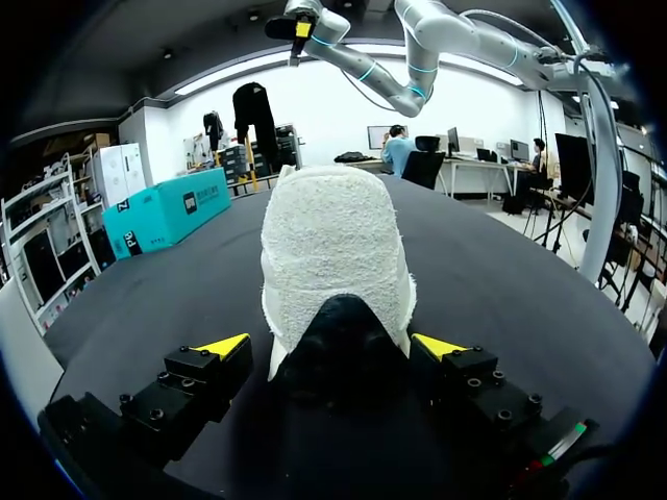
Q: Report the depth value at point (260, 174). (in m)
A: The z-distance from the camera to point (260, 174) is 2.66 m.
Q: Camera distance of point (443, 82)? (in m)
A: The z-distance from the camera to point (443, 82) is 2.42 m.
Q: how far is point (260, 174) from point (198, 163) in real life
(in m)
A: The real-world distance between point (198, 163) and point (260, 174) is approximately 1.37 m.
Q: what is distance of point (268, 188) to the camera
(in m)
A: By my estimate, point (268, 188) is 3.16 m from the camera.
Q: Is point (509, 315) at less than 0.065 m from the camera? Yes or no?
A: no
